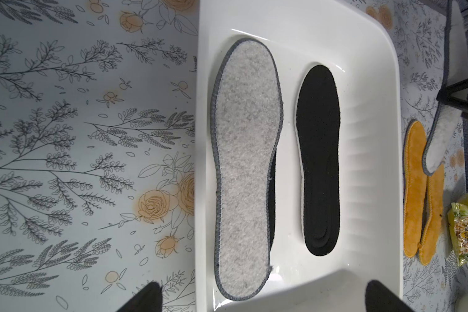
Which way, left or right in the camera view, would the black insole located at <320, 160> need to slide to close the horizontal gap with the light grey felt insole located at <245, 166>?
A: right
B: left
B
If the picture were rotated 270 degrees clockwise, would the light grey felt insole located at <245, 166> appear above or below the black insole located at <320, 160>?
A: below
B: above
A
